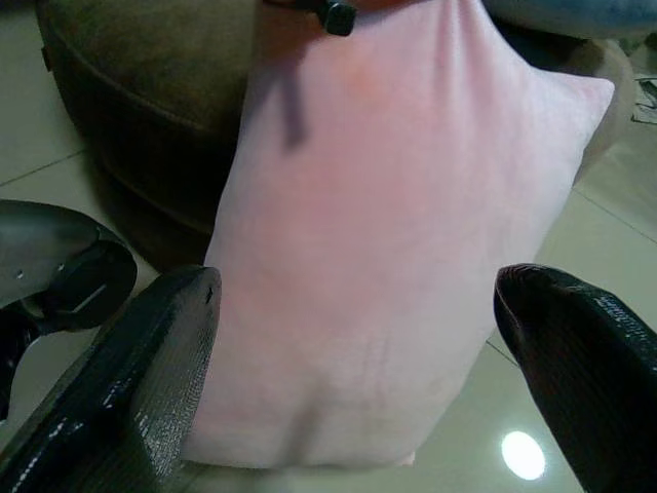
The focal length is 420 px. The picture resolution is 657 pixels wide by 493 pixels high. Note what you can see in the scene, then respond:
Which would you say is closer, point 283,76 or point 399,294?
point 283,76

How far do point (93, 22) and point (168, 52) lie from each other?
7.8cm

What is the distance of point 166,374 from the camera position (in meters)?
0.071

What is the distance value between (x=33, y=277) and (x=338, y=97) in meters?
0.263

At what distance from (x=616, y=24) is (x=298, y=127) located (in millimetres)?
344

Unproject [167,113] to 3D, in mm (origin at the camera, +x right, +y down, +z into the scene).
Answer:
(-129, -105, 341)

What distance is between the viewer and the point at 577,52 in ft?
1.468

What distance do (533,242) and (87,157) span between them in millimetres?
752

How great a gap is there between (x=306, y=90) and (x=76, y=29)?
0.252 meters

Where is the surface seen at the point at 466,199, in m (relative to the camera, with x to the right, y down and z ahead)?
(0.090, -0.027, 0.265)

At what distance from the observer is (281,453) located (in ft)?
1.015

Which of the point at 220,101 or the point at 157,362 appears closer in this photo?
the point at 157,362

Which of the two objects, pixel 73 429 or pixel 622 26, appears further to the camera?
pixel 622 26

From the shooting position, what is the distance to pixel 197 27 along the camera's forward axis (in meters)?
0.339

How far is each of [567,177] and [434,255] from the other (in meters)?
0.118

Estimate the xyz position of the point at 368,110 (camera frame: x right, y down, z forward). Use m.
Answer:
(0.025, -0.076, 0.240)

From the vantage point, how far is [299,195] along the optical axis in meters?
0.246

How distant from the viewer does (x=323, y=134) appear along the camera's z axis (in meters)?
0.240

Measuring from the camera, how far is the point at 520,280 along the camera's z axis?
9.0 cm

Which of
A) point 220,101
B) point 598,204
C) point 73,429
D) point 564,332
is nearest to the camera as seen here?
point 73,429

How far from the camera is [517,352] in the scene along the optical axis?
0.095 meters

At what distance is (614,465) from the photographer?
0.221ft

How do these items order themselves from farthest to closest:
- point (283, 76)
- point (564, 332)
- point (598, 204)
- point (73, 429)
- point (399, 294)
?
point (598, 204)
point (399, 294)
point (283, 76)
point (564, 332)
point (73, 429)
